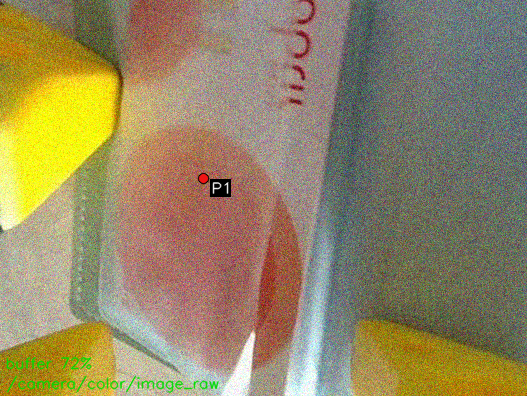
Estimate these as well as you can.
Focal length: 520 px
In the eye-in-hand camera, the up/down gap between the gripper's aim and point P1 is 0.8 in up.
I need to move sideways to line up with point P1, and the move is 0.2 in left.
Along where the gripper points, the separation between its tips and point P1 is 1.1 in.
